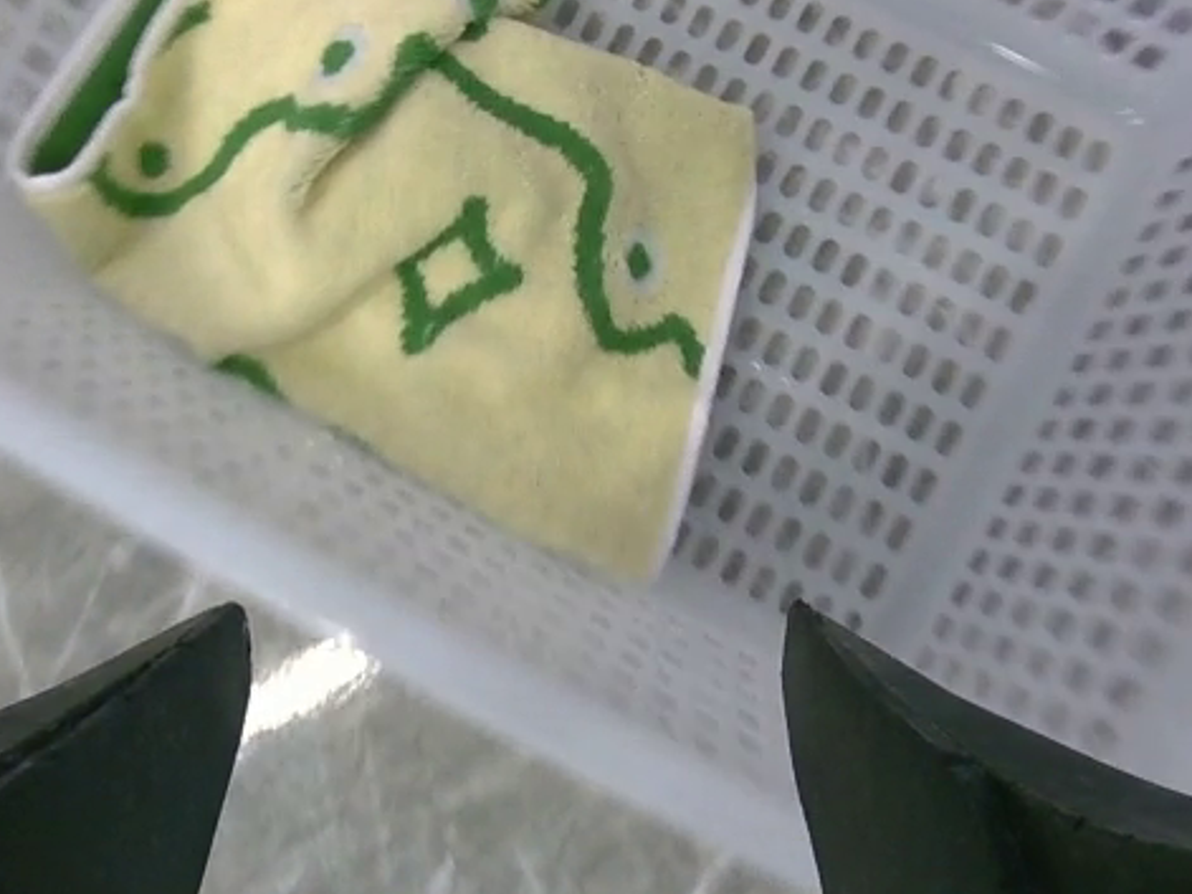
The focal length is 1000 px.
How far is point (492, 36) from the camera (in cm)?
26.8
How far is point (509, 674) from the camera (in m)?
0.201
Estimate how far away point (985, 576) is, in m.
0.267
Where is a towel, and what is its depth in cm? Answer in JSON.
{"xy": [421, 214], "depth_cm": 26.2}
